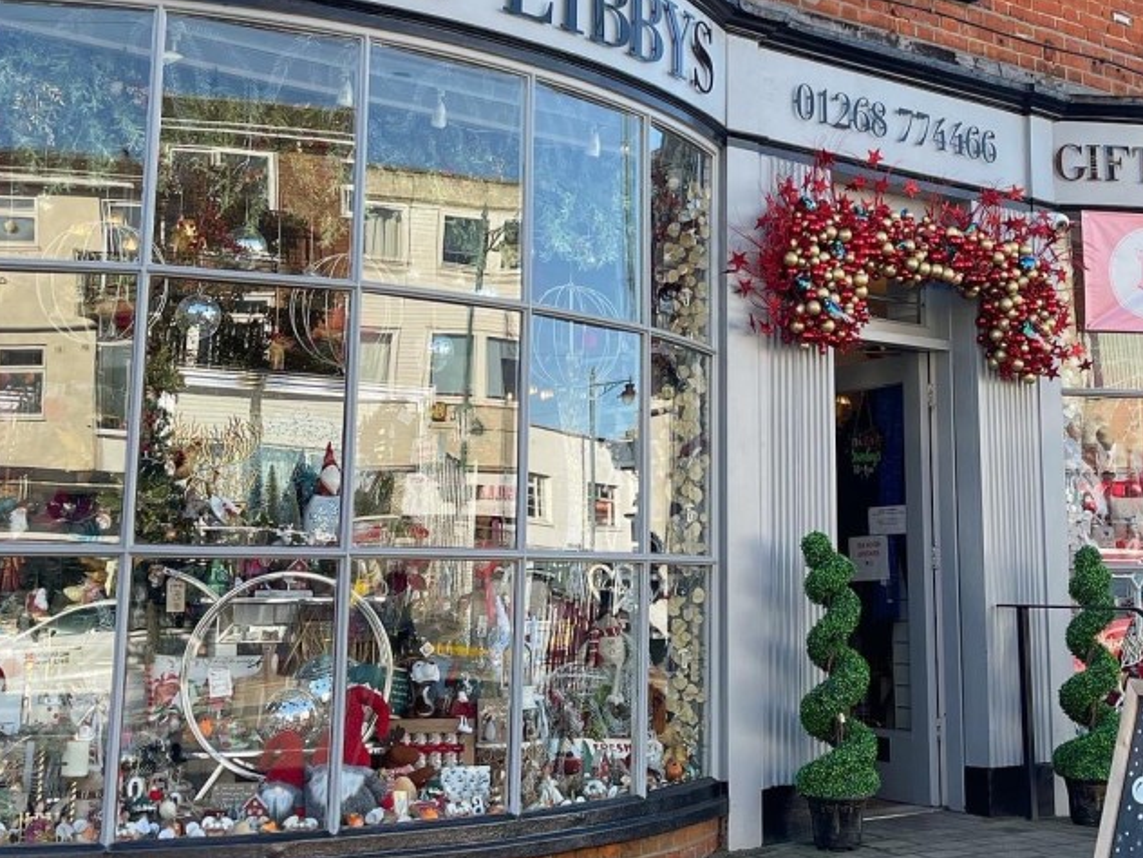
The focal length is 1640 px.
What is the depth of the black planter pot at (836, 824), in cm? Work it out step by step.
Edges: (807, 807), (864, 807)
True size ≈ 25.4 cm
Apparent size = 864 − 807 = 57 px
Depth = focal length × true size ÷ apparent size = 1640 × 25.4 ÷ 57 = 730.8 cm
